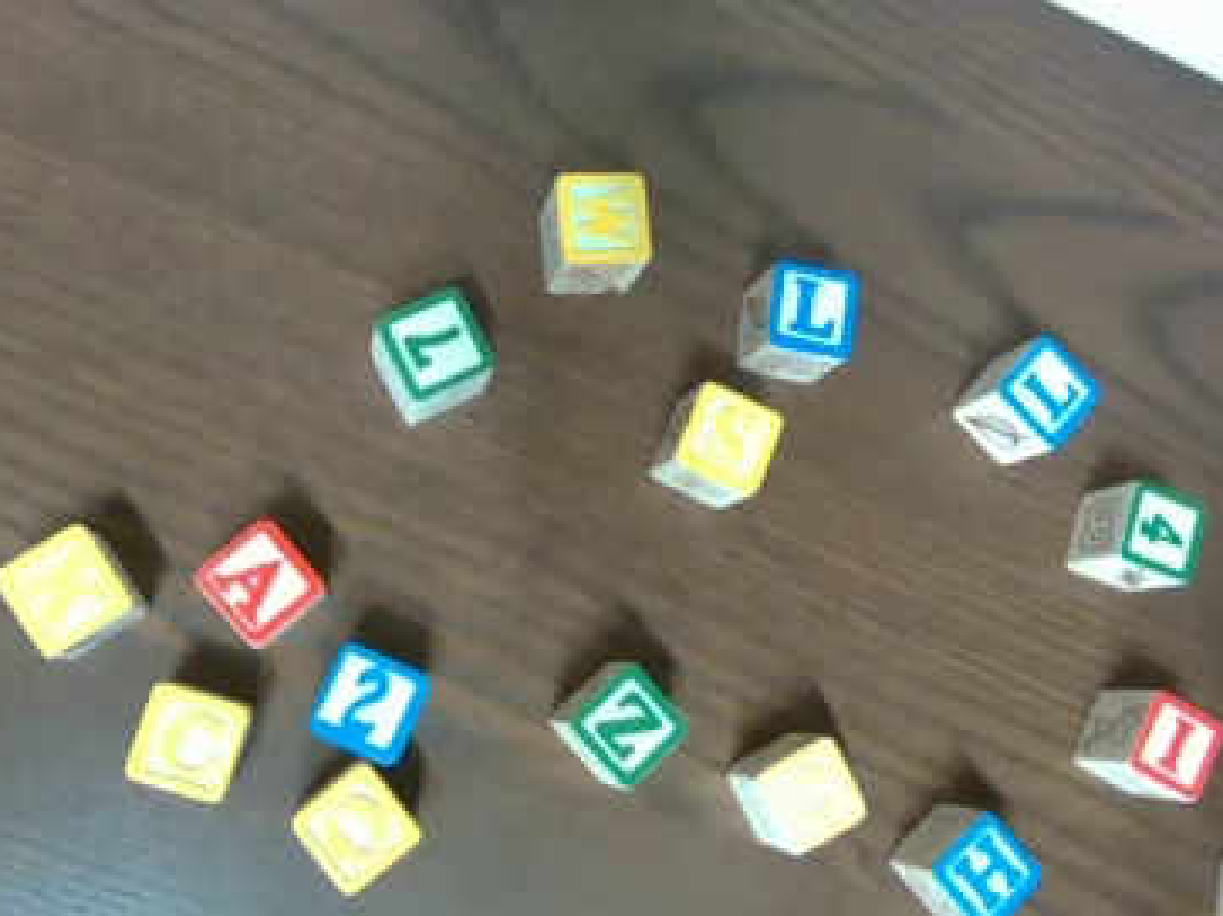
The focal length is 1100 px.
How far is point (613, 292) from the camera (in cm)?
39.2
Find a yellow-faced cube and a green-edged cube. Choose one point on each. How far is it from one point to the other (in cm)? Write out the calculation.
Yellow-faced cube: pixel (76, 603), depth ≈ 32.6 cm
Green-edged cube: pixel (437, 359), depth ≈ 34.9 cm
Gap across the image ≈ 13.1 cm
Depth gap = 34.9 - 32.6 = 2.3 cm
Distance = √(gap across the image² + depth gap²) = √(13.1² + 2.3²) = 13.3 cm
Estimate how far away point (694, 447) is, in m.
0.362
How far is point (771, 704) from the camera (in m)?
0.391
